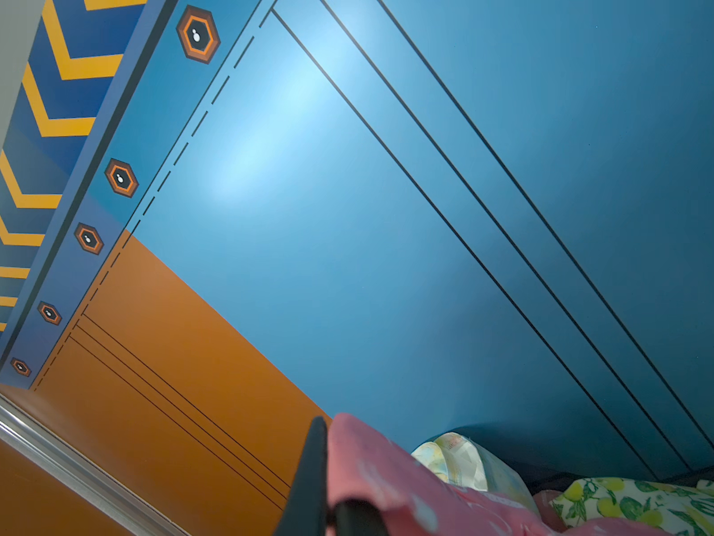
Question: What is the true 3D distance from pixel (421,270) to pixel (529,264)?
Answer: 4.8 in

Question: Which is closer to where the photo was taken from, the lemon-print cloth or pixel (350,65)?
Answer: pixel (350,65)

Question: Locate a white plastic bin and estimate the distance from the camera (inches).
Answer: not in frame

